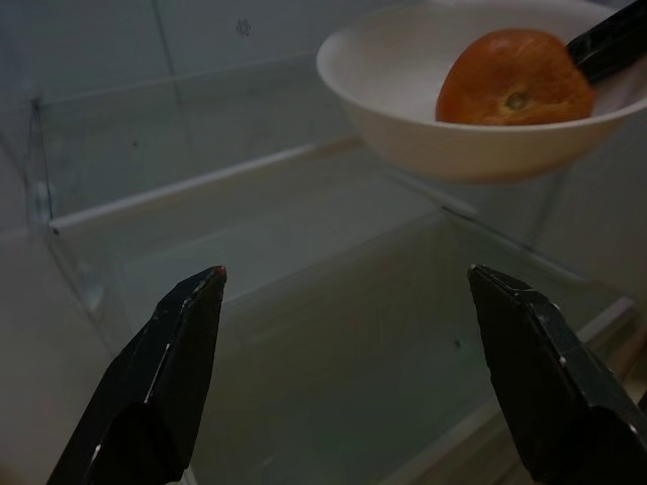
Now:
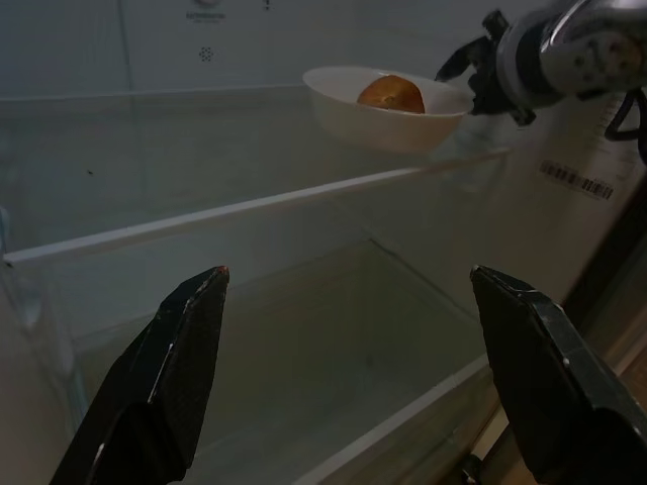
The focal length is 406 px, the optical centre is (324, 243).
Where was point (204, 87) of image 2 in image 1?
[246, 63]
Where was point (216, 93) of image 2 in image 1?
[259, 68]
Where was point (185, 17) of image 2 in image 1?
out of view
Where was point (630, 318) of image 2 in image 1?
out of view
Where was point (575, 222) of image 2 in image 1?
out of view
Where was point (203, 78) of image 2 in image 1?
[244, 54]
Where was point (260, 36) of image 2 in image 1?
[296, 0]
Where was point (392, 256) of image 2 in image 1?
[469, 220]
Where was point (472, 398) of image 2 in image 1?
hidden
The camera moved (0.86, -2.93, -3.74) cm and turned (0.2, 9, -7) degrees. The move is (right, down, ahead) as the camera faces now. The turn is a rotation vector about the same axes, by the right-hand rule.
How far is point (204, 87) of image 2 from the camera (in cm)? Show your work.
Same point in image 1: (246, 63)
Lens distortion: small
Without the rotation = (246, 63) rotated by (-0.2, -9, 7) degrees = (201, 45)
Shift in y = 45 - 87 = -42 px
Pixels from centre = 45 - 243 = -198 px
Depth = (focal length * move down - pixels from centre * move ahead) / shift = (406 * (-2.93) - (-198) * (-3.74)) / (-42) = (-1189.58 - 740.52) / (-42) = -1930.1 / (-42) = 46.0 cm
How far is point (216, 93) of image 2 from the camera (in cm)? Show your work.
Same point in image 1: (259, 68)
Lens distortion: small
Without the rotation = (259, 68) rotated by (-0.2, -9, 7) degrees = (215, 53)
Shift in y = 53 - 93 = -40 px
Pixels from centre = 53 - 243 = -190 px
Depth = (focal length * move down - pixels from centre * move ahead) / shift = (406 * (-2.93) - (-190) * (-3.74)) / (-40) = (-1189.58 - 710.6) / (-40) = -1900.18 / (-40) = 47.5 cm
